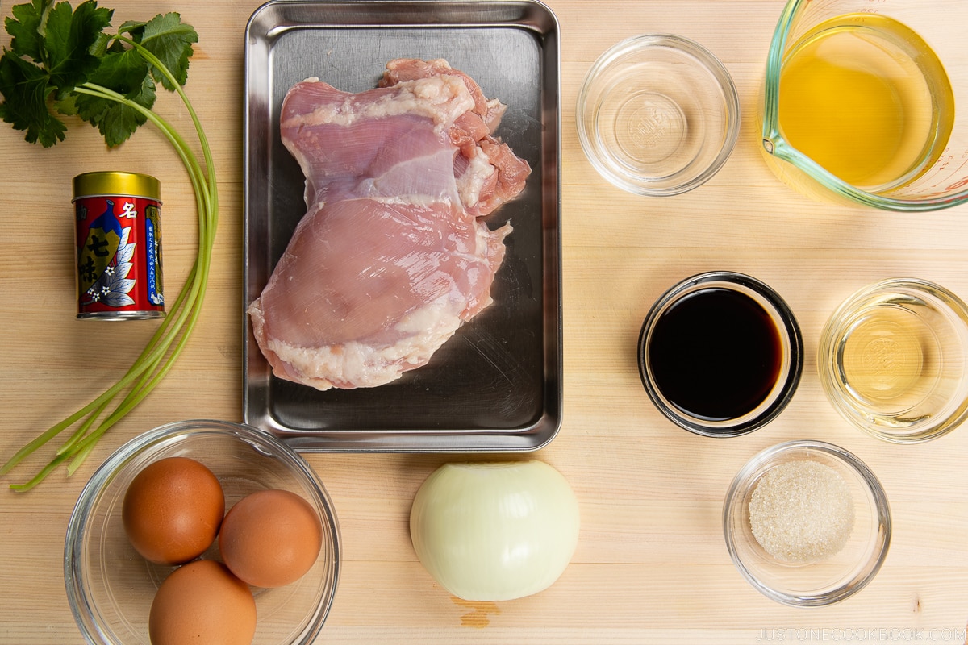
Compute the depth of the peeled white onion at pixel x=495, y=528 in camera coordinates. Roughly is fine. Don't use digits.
Thirty-three centimetres.

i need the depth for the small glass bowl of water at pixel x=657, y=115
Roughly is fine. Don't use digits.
Thirty-six centimetres.

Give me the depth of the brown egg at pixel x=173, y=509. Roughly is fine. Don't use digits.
Thirty centimetres.

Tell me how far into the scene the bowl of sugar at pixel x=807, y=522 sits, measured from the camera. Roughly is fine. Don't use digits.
Thirty-four centimetres.

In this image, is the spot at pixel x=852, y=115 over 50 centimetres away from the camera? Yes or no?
No.

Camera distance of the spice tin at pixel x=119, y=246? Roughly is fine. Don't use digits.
Thirty-two centimetres.

